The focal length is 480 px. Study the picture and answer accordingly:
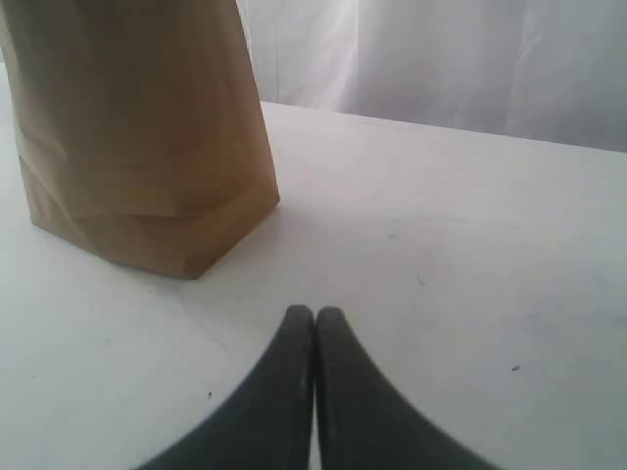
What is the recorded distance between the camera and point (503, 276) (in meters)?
0.42

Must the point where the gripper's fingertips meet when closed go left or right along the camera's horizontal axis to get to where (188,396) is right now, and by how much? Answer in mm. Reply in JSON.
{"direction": "left", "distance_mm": 80}

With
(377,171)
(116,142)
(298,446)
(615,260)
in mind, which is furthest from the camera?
(377,171)

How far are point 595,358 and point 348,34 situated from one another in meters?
0.62

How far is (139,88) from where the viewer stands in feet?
1.03

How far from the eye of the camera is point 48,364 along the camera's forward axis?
0.34 metres

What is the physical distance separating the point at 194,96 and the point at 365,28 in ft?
1.70

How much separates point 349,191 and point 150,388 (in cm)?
31.1

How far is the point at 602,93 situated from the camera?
0.69 meters

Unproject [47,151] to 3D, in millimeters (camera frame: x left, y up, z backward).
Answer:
(203, 48, -374)

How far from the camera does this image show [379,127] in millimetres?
728

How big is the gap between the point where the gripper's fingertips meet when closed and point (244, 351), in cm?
24.3

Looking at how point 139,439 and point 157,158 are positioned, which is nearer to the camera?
point 139,439

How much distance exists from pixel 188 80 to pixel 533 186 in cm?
41.7

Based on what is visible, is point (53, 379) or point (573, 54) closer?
point (53, 379)

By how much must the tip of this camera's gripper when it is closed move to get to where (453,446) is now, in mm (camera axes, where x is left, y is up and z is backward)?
(-19, 1, 55)

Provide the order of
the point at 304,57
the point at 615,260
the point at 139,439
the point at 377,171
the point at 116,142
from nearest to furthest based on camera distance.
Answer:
1. the point at 139,439
2. the point at 116,142
3. the point at 615,260
4. the point at 377,171
5. the point at 304,57

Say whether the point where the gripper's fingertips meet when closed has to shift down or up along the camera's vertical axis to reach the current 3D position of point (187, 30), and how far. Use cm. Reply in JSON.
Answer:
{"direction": "up", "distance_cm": 15.1}

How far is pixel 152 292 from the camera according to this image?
1.326 feet

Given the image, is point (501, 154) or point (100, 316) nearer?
point (100, 316)

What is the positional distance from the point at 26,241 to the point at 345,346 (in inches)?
18.41

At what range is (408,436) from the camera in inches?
2.65

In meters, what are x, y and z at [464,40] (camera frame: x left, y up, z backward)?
(-0.229, 0.260, -0.729)

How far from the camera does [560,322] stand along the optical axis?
0.37 metres

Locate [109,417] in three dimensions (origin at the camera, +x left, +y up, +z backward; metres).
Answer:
(0.126, -0.127, -0.303)

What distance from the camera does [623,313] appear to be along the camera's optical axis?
38.0cm

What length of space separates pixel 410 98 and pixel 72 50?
603 millimetres
